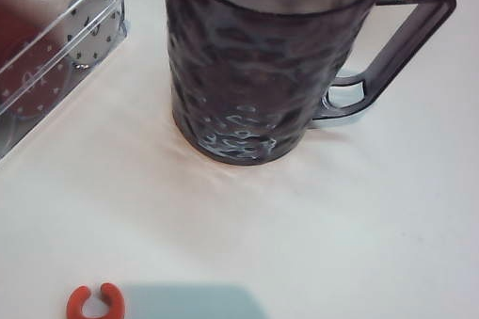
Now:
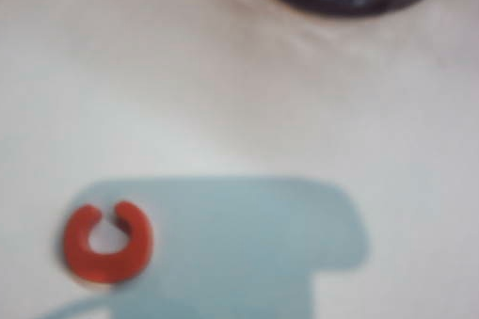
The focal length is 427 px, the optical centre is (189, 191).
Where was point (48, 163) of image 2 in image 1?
[54, 259]
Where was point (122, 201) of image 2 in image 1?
[106, 283]
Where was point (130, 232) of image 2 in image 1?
[110, 304]
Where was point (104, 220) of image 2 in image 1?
[93, 296]
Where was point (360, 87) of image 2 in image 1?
[252, 207]
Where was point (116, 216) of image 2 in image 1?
[101, 294]
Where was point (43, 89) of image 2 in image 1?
[51, 210]
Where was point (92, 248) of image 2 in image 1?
[85, 314]
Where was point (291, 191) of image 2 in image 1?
[212, 272]
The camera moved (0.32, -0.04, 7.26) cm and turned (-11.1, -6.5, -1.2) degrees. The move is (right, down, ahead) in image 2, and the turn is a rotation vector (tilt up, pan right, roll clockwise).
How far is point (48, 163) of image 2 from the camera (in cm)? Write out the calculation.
Same point in image 1: (54, 259)
Lens distortion: small
Without the rotation = (54, 259) rotated by (11.1, 6.5, 1.2) degrees = (106, 173)
Disparity in x = 106 - 48 = 58 px
Pixels from centre = 106 - 189 = -83 px
Depth = (focal length × move right - pixels from centre × move ahead) / disparity = (427 × 0.32 - (-83) × 7.26) / 58 = (136.64 - (-602.58)) / 58 = 739.22 / 58 = 12.7 cm
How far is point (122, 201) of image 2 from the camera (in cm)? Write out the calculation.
Same point in image 1: (106, 283)
Lens distortion: small
Without the rotation = (106, 283) rotated by (11.1, 6.5, 1.2) degrees = (156, 197)
Disparity in x = 156 - 122 = 34 px
Pixels from centre = 156 - 189 = -33 px
Depth = (focal length × move right - pixels from centre × move ahead) / disparity = (427 × 0.32 - (-33) × 7.26) / 34 = (136.64 - (-239.58)) / 34 = 376.22 / 34 = 11.1 cm
